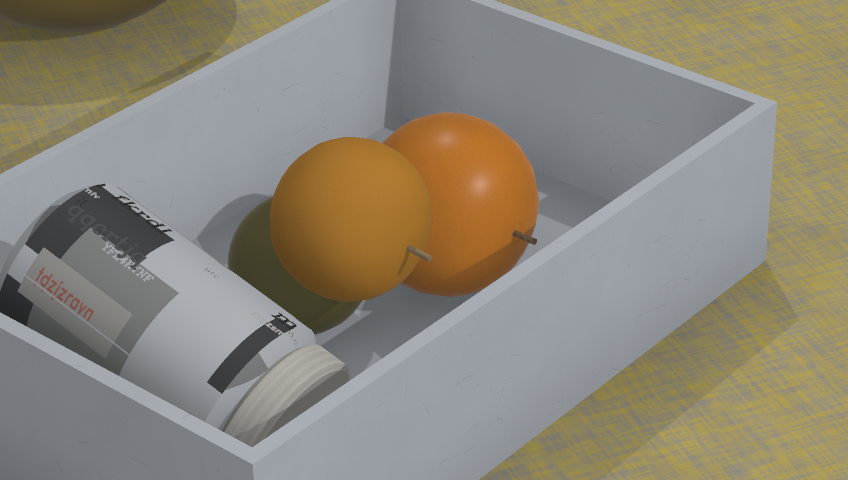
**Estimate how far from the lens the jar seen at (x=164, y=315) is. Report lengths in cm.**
Roughly 80.5 centimeters.

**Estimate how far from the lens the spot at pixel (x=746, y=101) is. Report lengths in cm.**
Roughly 93.0 centimeters.

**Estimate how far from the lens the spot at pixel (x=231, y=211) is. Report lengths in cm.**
Roughly 99.7 centimeters.

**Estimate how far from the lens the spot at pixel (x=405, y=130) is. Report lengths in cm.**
Roughly 91.7 centimeters.

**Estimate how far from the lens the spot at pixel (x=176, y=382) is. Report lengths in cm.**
Roughly 79.8 centimeters.

